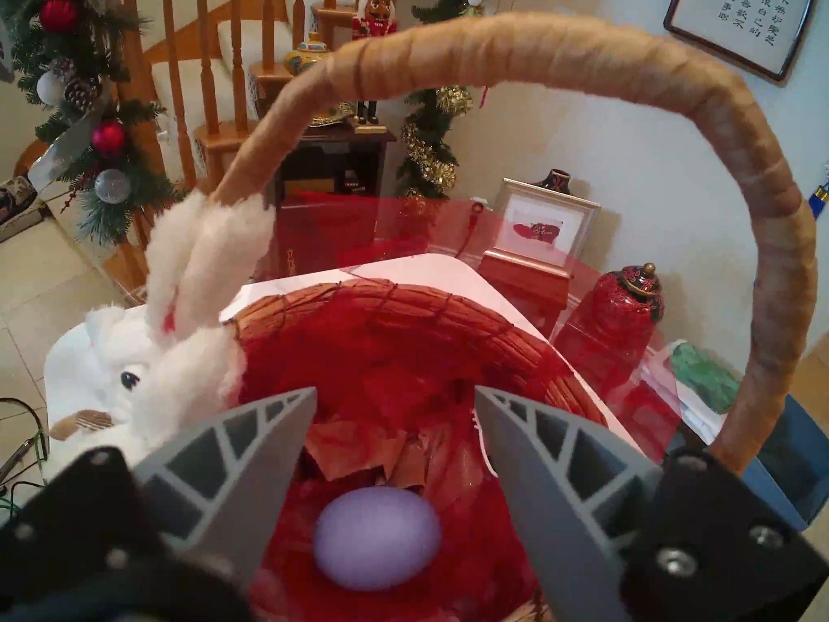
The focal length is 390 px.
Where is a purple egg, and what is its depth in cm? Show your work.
Position in the image: (377, 539)
Edge pixels: (312, 545), (440, 531)
Span in the image = √((440 − 312)² + (545 − 531)²) = 129 px
True span ≈ 5.1 cm
Distance from the camera = focal length × true span / span in the image = 390 × 5.1 / 129 = 15.4 cm
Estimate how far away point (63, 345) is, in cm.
32.4
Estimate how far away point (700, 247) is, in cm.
110.8
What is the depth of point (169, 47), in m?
1.002
